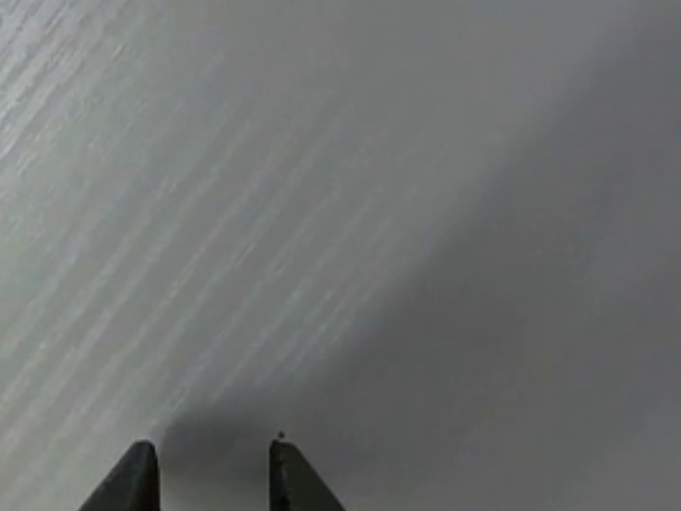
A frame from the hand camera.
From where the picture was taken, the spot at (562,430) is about 15 cm away.
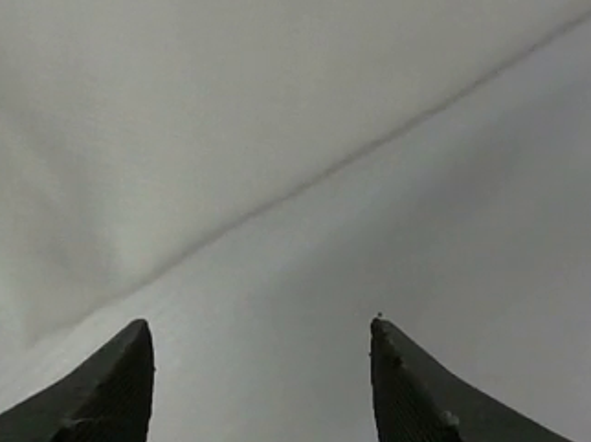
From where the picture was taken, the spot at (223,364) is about 23 cm away.
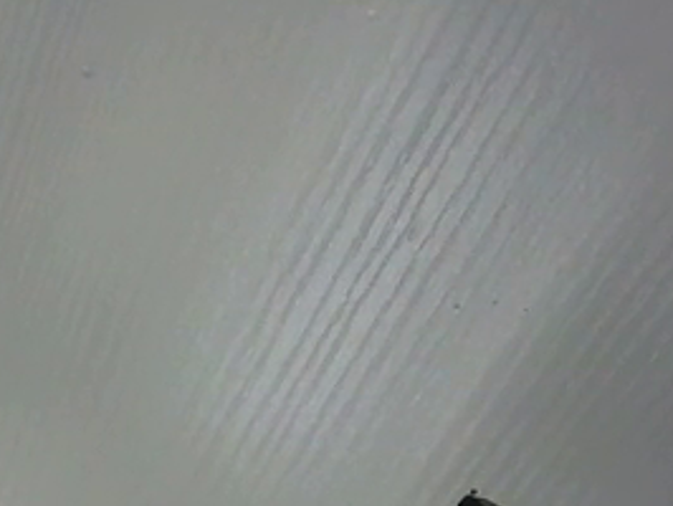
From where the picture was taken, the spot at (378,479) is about 21 cm away.
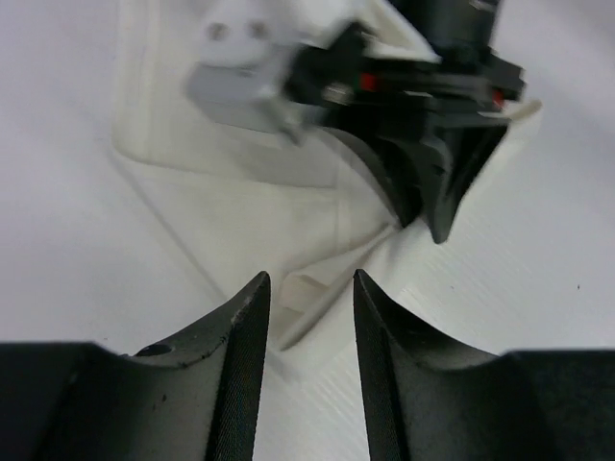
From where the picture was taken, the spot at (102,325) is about 22 cm away.
